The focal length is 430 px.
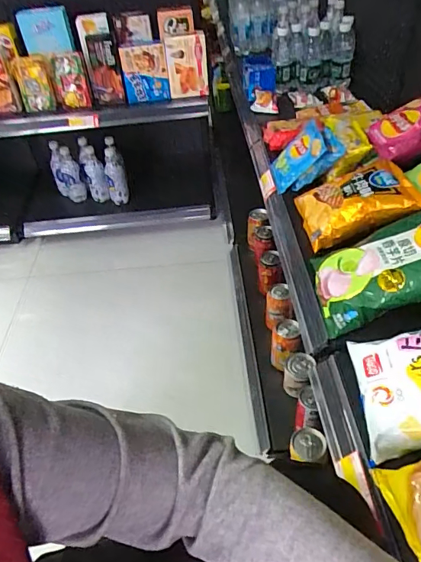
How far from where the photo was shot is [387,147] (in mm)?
854

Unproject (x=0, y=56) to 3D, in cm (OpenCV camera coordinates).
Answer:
(-59.1, -63.2, 121.1)

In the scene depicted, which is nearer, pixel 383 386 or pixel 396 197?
pixel 383 386

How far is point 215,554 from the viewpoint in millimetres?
372

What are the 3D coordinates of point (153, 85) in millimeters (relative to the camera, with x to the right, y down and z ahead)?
(-164, -565, 1249)

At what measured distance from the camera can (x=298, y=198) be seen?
82.8cm

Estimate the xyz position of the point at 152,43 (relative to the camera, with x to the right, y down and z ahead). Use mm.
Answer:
(-160, -651, 1186)

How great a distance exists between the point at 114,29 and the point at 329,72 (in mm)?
604

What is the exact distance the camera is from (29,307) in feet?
4.698

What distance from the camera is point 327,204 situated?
786mm

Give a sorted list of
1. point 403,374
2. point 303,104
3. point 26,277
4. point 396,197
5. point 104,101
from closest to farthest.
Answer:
point 403,374 < point 396,197 < point 303,104 < point 104,101 < point 26,277

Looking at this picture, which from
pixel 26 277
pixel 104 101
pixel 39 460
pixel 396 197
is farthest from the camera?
pixel 26 277

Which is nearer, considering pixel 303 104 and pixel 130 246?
pixel 303 104

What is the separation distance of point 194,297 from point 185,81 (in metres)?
0.639

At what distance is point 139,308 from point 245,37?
3.307 feet

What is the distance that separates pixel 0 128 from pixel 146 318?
2.351 ft

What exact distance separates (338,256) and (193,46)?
822 mm

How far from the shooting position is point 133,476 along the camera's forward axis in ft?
1.106

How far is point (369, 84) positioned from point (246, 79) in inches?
12.97

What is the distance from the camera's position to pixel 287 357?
2.998ft

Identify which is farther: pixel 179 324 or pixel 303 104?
pixel 179 324

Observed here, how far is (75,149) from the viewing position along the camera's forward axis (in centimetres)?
138.7

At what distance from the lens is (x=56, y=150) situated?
1.386 meters
